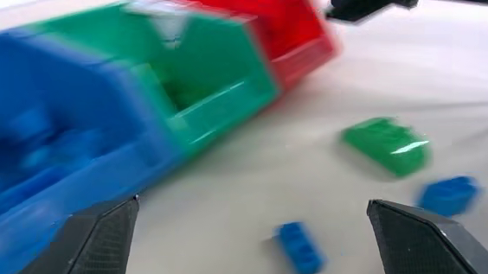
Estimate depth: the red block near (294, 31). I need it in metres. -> 0.379 metres
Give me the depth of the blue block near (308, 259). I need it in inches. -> 7.4 inches
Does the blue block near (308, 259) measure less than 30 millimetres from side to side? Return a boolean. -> true
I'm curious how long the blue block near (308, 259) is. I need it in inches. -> 1.3 inches
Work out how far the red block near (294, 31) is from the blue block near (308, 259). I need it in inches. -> 11.4 inches
